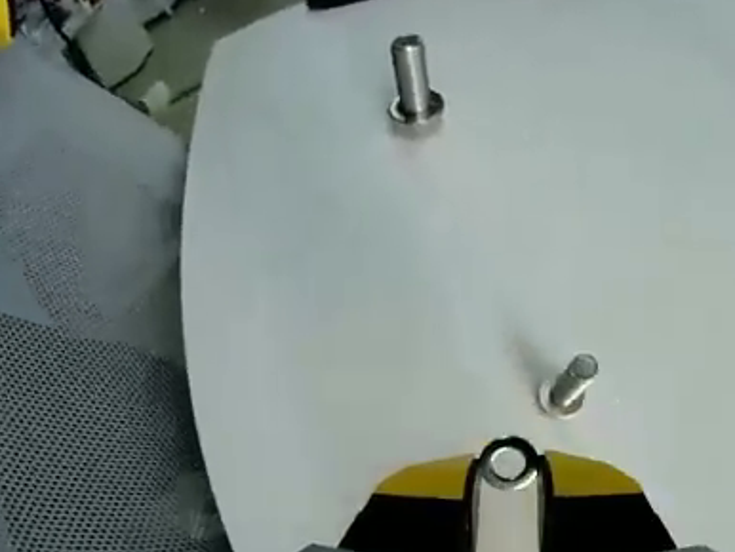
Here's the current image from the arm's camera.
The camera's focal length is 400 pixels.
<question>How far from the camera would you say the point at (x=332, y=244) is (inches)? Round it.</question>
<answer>9</answer>
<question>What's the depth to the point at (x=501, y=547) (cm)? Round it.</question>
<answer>14</answer>
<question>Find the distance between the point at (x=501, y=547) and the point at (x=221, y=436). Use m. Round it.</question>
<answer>0.15</answer>
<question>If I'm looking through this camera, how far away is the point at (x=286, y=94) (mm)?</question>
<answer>328</answer>
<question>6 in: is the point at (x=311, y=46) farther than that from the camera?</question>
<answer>yes</answer>
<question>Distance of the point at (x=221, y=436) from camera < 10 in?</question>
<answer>yes</answer>
